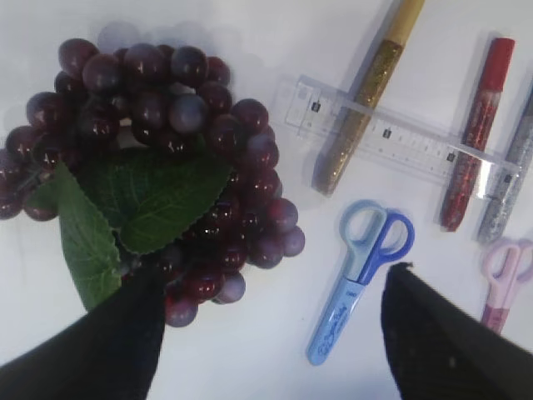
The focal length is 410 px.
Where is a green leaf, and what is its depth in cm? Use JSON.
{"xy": [195, 182], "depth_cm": 18.5}
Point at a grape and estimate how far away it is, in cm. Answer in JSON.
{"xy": [77, 52], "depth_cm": 18.7}
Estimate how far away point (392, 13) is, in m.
0.248
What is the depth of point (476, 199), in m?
0.299
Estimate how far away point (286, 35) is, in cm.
23.6
